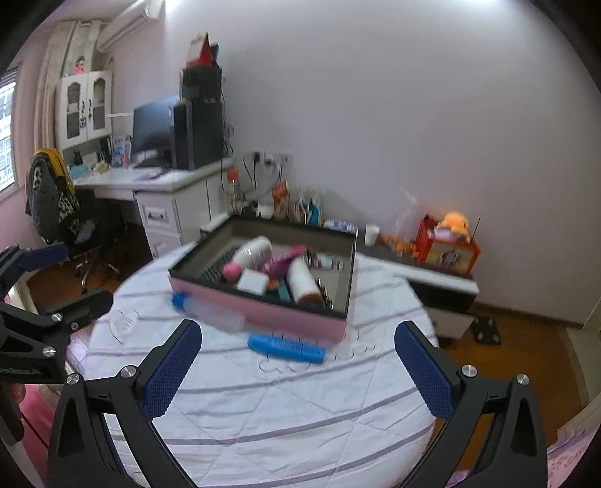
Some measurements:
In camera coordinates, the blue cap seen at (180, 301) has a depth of 32.5 centimeters.
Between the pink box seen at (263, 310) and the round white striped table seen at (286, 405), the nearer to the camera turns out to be the round white striped table.
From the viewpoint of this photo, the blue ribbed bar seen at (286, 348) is 28.2 centimeters away.
